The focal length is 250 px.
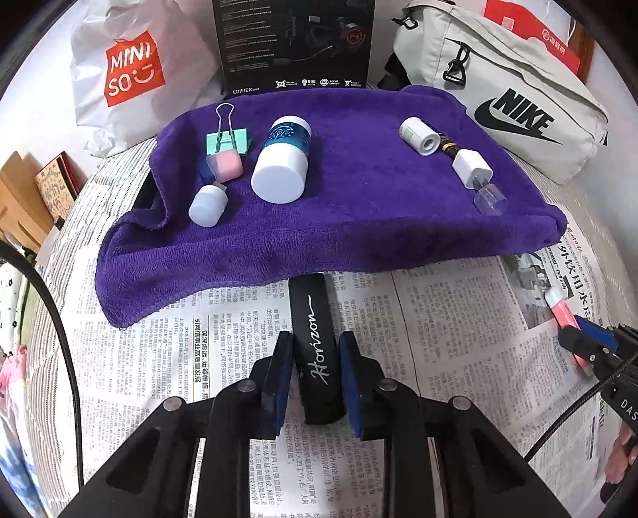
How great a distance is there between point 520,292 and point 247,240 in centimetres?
19.4

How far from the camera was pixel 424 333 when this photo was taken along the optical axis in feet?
0.421

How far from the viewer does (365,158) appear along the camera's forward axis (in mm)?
194

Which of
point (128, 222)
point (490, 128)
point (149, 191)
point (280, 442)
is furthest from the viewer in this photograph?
point (490, 128)

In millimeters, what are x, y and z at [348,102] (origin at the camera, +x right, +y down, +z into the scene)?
(36, -196, 222)

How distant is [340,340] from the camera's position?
0.118m

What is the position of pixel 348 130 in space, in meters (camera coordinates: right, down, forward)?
(0.034, -0.150, 0.218)

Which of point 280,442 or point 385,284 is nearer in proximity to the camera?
point 280,442

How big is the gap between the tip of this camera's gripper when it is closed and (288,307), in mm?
24

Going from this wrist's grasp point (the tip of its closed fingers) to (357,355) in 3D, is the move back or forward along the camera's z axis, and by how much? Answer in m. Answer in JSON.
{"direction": "back", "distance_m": 0.032}

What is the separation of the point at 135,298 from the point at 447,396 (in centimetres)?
19.3

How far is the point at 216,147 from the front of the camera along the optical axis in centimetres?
19.1

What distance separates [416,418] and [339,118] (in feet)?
0.906

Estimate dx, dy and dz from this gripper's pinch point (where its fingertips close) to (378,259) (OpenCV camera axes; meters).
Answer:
(0.036, -0.045, 0.005)

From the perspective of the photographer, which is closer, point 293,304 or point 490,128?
point 293,304

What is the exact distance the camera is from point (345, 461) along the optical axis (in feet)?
0.310

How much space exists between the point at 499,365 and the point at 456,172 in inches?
6.69

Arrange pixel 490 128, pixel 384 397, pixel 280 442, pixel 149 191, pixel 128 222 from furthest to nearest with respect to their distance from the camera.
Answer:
pixel 490 128, pixel 149 191, pixel 128 222, pixel 280 442, pixel 384 397

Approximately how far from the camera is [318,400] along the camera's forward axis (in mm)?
106

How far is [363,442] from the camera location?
0.100 m

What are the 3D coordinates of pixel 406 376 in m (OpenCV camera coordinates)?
(0.048, 0.053, 0.117)

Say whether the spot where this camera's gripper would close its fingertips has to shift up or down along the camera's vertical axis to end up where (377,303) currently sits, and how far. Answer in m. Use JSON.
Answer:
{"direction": "up", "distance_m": 0.020}

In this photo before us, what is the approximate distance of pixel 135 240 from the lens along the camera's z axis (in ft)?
0.410

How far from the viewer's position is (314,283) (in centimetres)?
13.6

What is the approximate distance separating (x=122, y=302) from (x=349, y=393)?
0.469 ft

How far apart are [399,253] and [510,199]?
15.5 cm

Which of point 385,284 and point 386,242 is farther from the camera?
point 385,284
